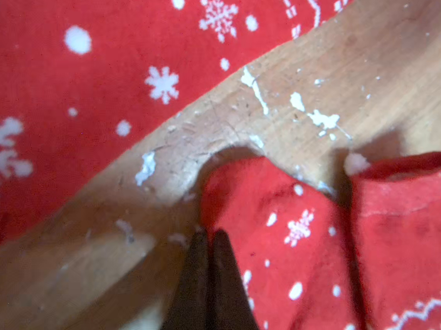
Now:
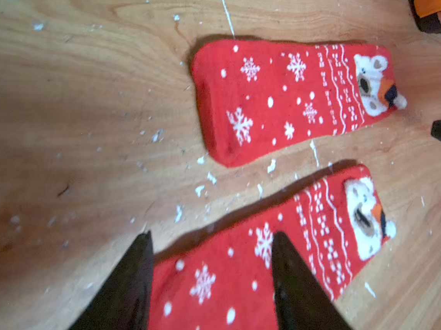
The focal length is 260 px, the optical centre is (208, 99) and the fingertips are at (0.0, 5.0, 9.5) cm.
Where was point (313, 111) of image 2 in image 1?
[227, 10]
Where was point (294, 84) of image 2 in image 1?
out of view
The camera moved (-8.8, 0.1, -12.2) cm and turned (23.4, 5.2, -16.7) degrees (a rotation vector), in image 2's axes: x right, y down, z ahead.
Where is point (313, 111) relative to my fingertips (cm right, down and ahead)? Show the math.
Match in image 1: (227, 10)
Lens distortion: small
Without the rotation = (227, 10) rotated by (-23.4, -5.2, 16.7) degrees = (211, 124)
Shift in x = 211 − 313 = -102 px
Pixels from centre = 211 − 208 = 3 px
Depth = (focal length × move right − pixels from centre × move ahead) ÷ shift = (260 × (-8.8) − 3 × (-12.2)) ÷ (-102) = (-2288 − (-36.6)) ÷ (-102) = -2251.4 ÷ (-102) = 22.1 cm
Right of the camera = (x − centre x) × depth ÷ focal length = (313 − 208) × 22.1 ÷ 260 = 8.9 cm
Down from the camera = (y − centre y) × depth ÷ focal length = (111 − 99) × 22.1 ÷ 260 = 1.0 cm
From the fingertips = (right, down, depth) − fingertips = (8.9, 1.0, 22.1) − (0.0, 5.0, 9.5) = (8.9, -4.0, 12.6) cm
Would the fingertips close on that exact spot? no
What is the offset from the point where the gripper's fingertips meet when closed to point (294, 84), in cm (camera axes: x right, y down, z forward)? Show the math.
Match in image 1: out of view, so can't triangulate
Depth by eye ≈ 21.3 cm
Right of the camera = (x − centre x) × depth ÷ focal length = (294 − 208) × 21.3 ÷ 260 = 7.0 cm
Down from the camera = (y − centre y) × depth ÷ focal length = (84 − 99) × 21.3 ÷ 260 = -1.2 cm
From the fingertips = (right, down, depth) − fingertips = (7.0, -1.2, 21.3) − (0.0, 5.0, 9.5) = (7.0, -6.2, 11.8) cm
Would the fingertips close on that exact spot? no
